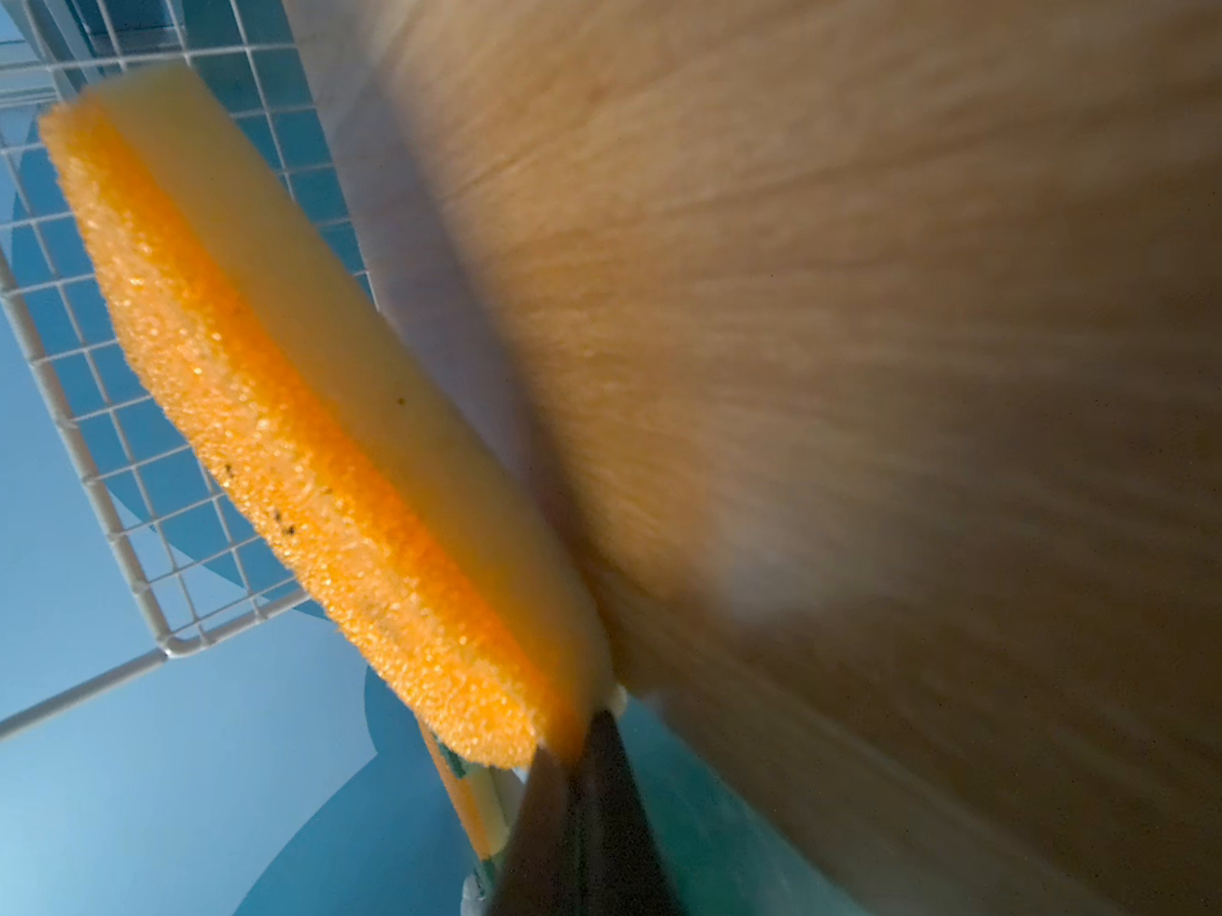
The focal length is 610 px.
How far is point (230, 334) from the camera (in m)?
0.082
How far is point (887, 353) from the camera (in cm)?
3.9
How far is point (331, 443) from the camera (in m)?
0.083
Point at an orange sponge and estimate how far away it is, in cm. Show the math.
Pixel: (345, 454)
Edge pixels: (70, 103), (577, 753)
Size in the image = sqrt((577 - 70)**2 + (753 - 103)**2) = 824 px
True size ~ 10.8 cm
Depth = focal length * true size / size in the image = 610 * 10.8 / 824 = 8.0 cm
